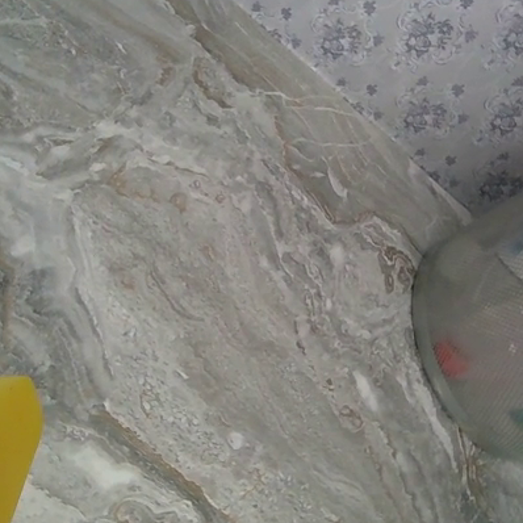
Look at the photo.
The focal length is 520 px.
(1) Is the gripper to the left of the patterned wallpaper at [501, 28] in the image? (yes/no)
Solution: Yes
(2) how far ahead along the gripper direction is the patterned wallpaper at [501, 28]
Give it in centimeters. Tell me briefly.
Solution: The patterned wallpaper at [501, 28] is 40.3 centimeters ahead.
